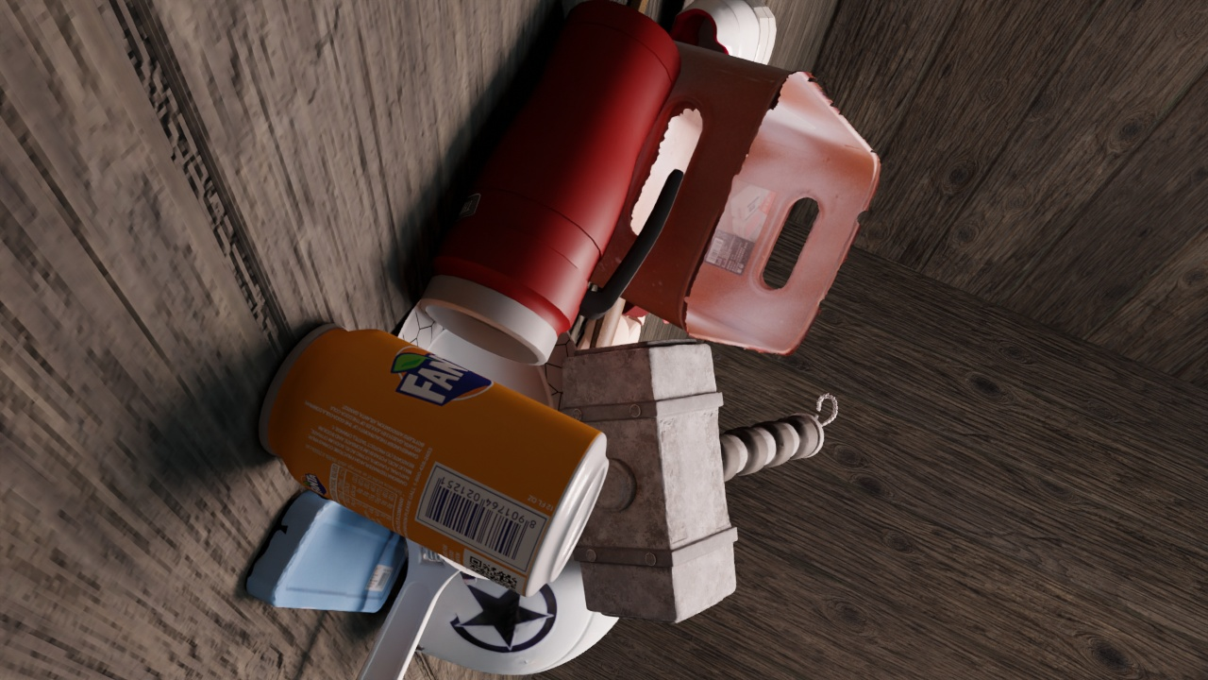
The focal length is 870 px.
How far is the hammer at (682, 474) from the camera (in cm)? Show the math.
Edge pixels: (687, 339), (687, 619)
Physical span across the line of sight: about 21.5 cm
Apparent span = 619 - 339 = 280 px
Depth = focal length * physical span / apparent span = 870 * 21.5 / 280 = 66.8 cm
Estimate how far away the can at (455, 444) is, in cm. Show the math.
Edge pixels: (274, 380), (585, 525)
Physical span across the line of sight: about 15.5 cm
Apparent span = sqrt((585 - 274)^2 + (525 - 380)^2) = 343 px
Depth = focal length * physical span / apparent span = 870 * 15.5 / 343 = 39.3 cm
